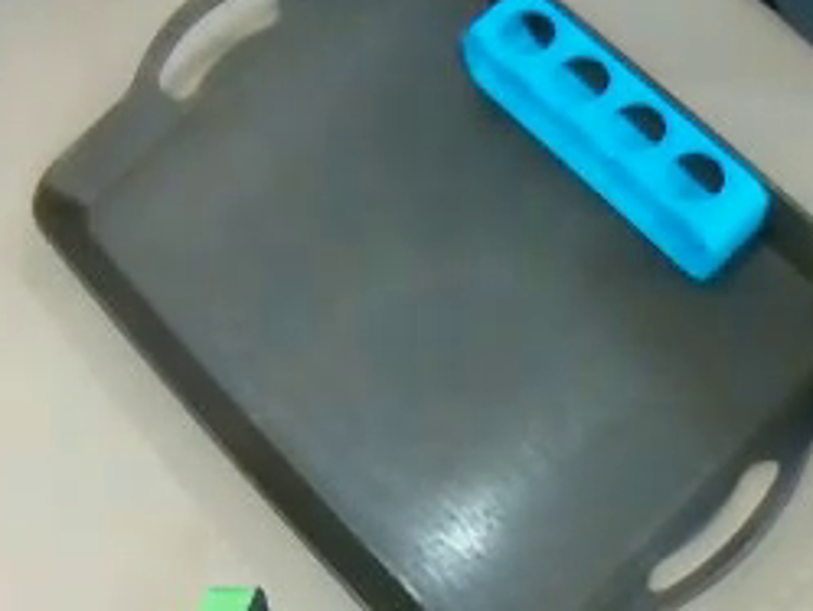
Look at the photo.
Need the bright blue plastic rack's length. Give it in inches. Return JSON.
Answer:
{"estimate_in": 7.0}
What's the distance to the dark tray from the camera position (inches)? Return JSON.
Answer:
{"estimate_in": 23.0}
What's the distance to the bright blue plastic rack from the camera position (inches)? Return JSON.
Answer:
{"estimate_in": 22.3}
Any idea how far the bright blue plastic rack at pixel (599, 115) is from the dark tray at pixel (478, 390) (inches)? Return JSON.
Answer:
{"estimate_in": 5.8}
